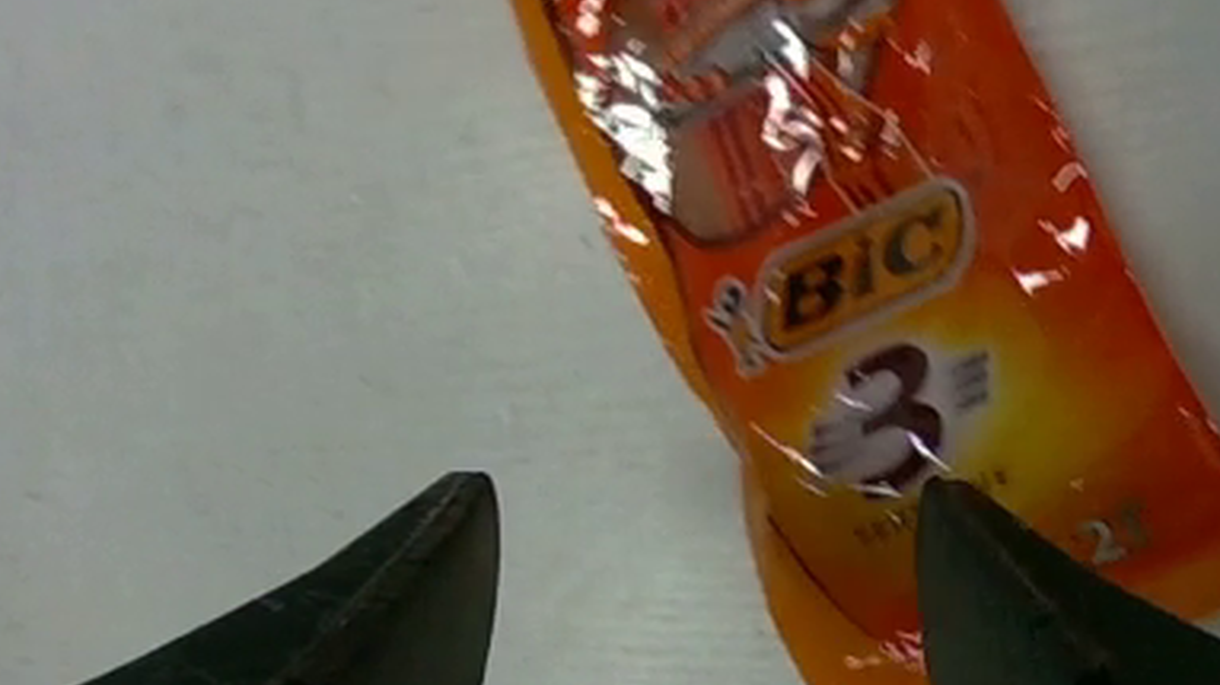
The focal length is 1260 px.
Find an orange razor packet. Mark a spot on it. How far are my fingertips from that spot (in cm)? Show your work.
Where the fingertips would meet: pixel (682, 485), depth ≈ 14.9 cm
Orange razor packet: pixel (858, 227), depth ≈ 17.7 cm
Ahead = object depth − fingertip depth = 17.7 − 14.9 = 2.8 cm
Right of the fingertips ≈ 2.4 cm
Down from the fingertips ≈ -3.3 cm
Straight-line distance = √(ahead² + right² + down²) = √(2.8² + 2.4² + (-3.3)²) = 4.9 cm
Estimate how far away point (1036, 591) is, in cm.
10.1
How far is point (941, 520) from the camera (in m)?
0.13
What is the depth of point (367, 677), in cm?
9.9
